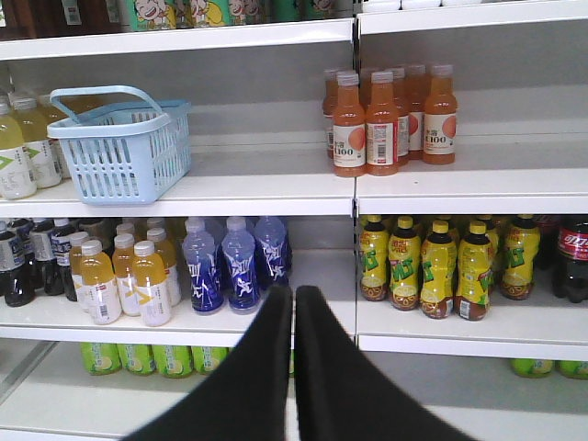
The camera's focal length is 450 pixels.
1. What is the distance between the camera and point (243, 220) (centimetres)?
96.1 centimetres
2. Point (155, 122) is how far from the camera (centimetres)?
79.6 centimetres
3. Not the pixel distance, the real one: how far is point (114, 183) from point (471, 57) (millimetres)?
798 millimetres
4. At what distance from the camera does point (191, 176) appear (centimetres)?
98.3 centimetres
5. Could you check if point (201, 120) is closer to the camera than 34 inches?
no
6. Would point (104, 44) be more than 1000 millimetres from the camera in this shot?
no
